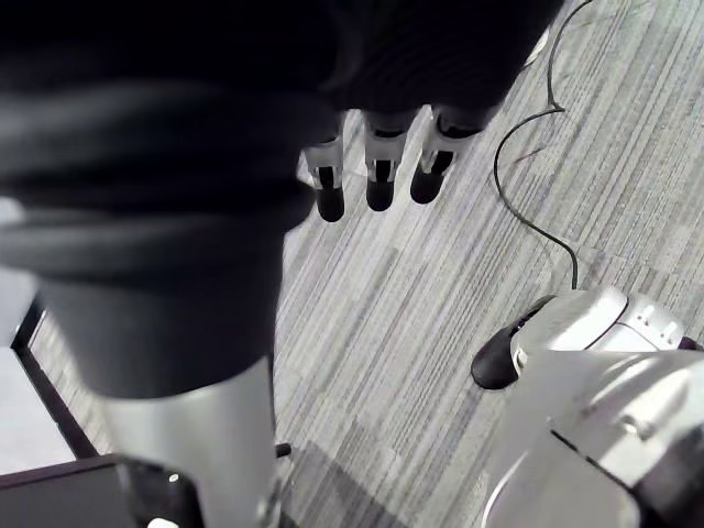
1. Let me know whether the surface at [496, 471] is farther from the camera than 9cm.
yes
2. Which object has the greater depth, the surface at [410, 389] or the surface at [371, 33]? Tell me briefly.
It would be the surface at [410, 389].
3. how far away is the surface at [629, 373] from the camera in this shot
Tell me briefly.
It's about 14.1cm away.
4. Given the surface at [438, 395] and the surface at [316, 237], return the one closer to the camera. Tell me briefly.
Looks like the surface at [438, 395].
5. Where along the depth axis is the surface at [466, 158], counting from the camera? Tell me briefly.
About 68.5cm.
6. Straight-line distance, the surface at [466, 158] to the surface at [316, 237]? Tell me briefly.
I'd say 37.7cm.
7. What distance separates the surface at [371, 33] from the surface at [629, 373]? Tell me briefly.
Estimated: 16.6cm.
